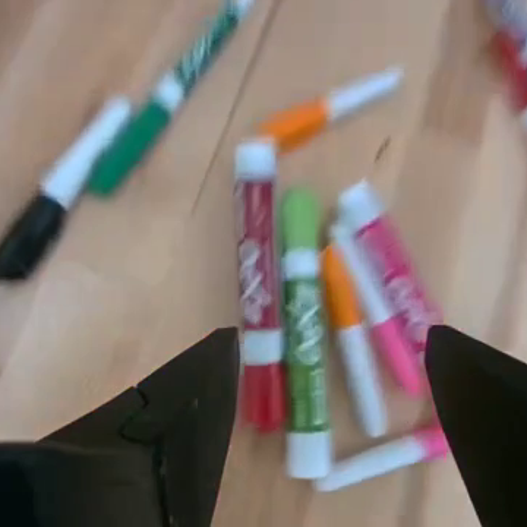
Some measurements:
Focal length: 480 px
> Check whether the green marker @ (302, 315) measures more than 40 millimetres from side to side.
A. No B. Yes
A.
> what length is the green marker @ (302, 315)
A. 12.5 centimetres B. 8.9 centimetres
A.
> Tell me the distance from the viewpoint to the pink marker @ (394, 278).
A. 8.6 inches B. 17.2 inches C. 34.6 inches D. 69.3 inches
A.
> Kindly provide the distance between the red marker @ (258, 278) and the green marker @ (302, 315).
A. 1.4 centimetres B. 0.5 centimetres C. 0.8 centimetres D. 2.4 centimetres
D.
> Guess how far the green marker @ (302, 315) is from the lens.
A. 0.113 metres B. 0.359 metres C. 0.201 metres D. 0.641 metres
C.
